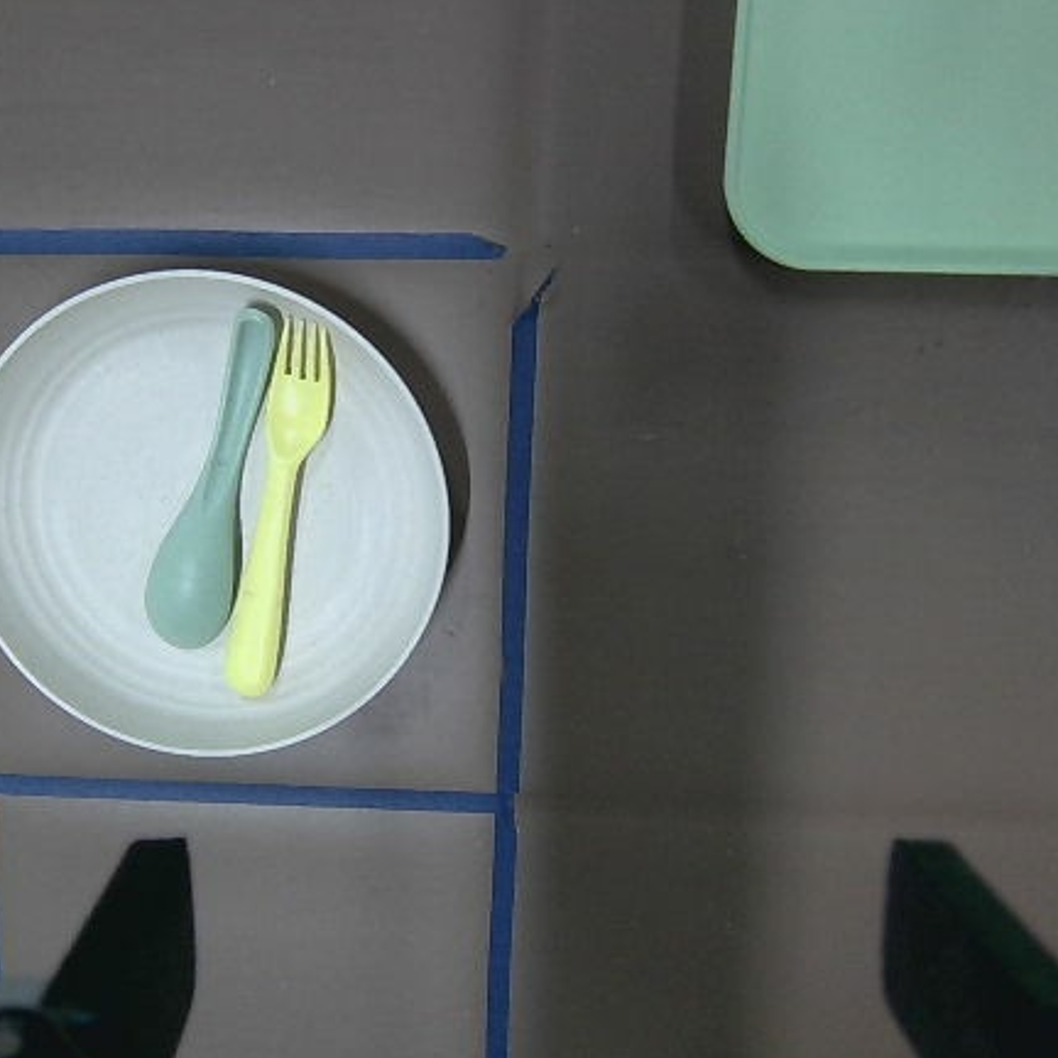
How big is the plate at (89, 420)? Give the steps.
Physical span: about 20.4 cm
Edge pixels: (22, 334), (377, 689)
Apparent span = sqrt((377 - 22)^2 + (689 - 334)^2) = 502 px
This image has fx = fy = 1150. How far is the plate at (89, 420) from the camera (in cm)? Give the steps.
Depth = focal length * physical span / apparent span = 1150 * 20.4 / 502 = 46.7 cm
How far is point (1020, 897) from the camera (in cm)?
50.8
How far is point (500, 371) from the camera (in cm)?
46.9
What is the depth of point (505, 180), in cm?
45.0
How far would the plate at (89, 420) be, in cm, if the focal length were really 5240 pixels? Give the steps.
Depth = focal length * physical span / apparent span = 5240 * 20.4 / 502 = 212.9 cm
